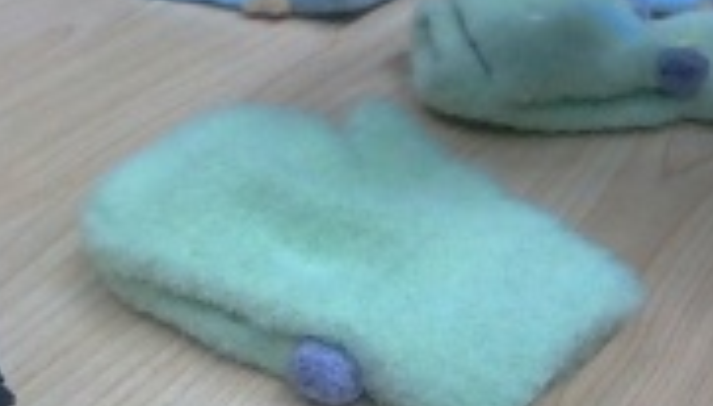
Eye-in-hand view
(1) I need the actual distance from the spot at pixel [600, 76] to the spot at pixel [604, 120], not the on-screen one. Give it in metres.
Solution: 0.013 m
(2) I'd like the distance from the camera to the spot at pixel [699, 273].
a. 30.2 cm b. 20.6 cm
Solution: b.
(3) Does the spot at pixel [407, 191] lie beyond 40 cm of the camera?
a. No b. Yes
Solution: a.
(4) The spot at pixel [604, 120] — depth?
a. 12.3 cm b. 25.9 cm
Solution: b.
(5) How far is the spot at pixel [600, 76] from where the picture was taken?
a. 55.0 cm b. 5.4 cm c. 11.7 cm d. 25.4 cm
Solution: d.
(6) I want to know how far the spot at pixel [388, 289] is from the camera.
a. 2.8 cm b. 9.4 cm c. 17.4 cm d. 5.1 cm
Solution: c.
